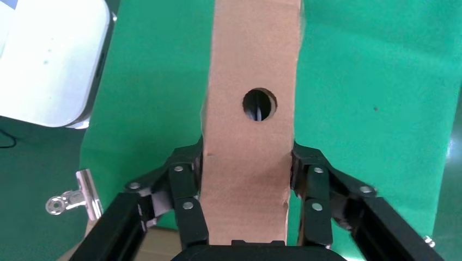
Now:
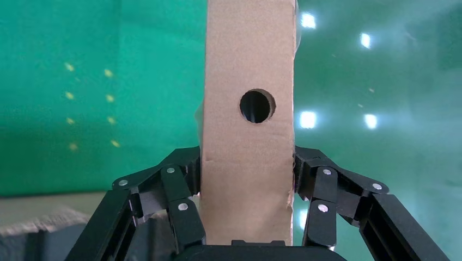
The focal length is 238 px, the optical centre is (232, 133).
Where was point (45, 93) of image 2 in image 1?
[183, 102]
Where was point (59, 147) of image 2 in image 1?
hidden
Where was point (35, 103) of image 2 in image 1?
[171, 113]
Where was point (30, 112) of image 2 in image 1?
[165, 122]
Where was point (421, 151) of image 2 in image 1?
out of view
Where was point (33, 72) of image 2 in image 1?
[175, 75]
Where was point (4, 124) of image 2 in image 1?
[140, 134]
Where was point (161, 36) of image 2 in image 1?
[327, 33]
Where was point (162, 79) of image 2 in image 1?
[320, 93]
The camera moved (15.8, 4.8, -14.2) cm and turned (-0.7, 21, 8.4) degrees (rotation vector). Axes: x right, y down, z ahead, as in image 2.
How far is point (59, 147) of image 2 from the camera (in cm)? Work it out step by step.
In image 1: hidden, so can't triangulate
Depth ≈ 49.3 cm
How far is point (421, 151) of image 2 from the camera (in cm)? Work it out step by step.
In image 1: out of view, so can't triangulate
Depth ≈ 82.9 cm
